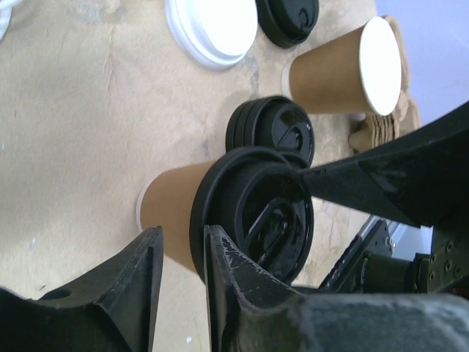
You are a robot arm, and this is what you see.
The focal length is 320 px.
How far in front of the end effector tip, along its axis, is the brown cup at (341, 78) (cm)? Reply in plain English. The brown cup at (341, 78): 17.6 centimeters.
Is the gripper's aim off the black lid at (251, 198) by no more than 1.5 centimeters? Yes or no? no
Identify whether the brown cup at (341, 78) is left or right of the gripper in the image. Reply in plain English. I'd say right.
how far is the black lid at (251, 198) in front of gripper along the direction its pointing
Report lengths in cm. Reply in plain English. Approximately 1.7 centimeters.
